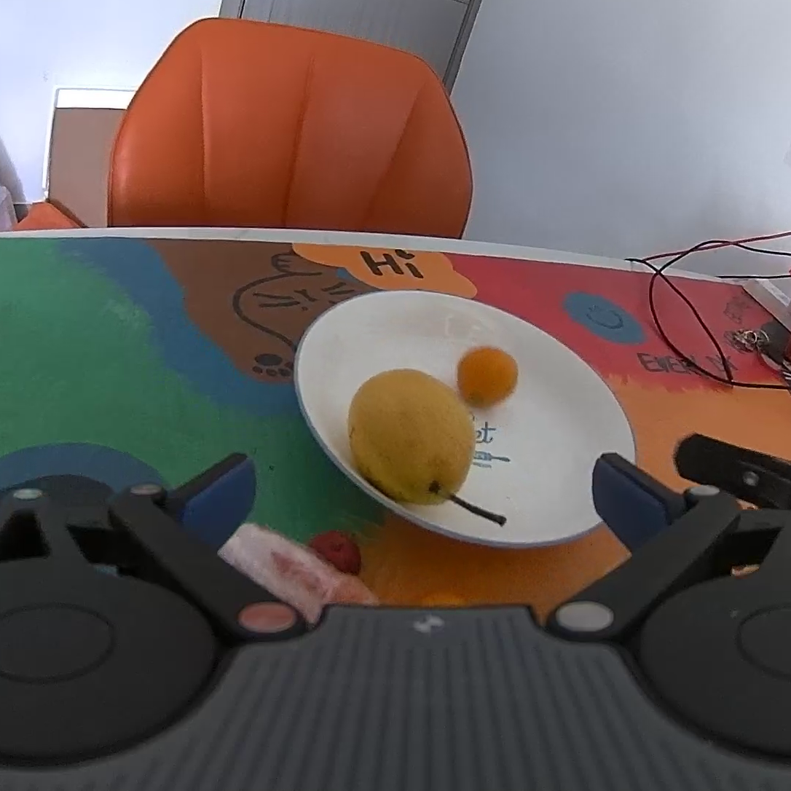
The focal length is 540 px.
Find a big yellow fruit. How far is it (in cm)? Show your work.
Location: (410, 431)
Edges: (349, 437), (474, 437)
Size in pixels = 474 − 349 = 125 px
Physical size ≈ 5.7 cm
Distance from the camera = focal length × physical size / size in pixels = 540 × 5.7 / 125 = 24.6 cm
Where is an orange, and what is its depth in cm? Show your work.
Location: (487, 372)
Edges: (457, 377), (517, 377)
Size in pixels = 517 − 457 = 60 px
Physical size ≈ 3.8 cm
Distance from the camera = focal length × physical size / size in pixels = 540 × 3.8 / 60 = 34.2 cm
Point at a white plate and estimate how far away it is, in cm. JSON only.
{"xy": [540, 444], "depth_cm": 33.1}
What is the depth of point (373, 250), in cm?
50.0
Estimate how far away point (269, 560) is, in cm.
18.8
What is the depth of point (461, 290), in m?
0.488
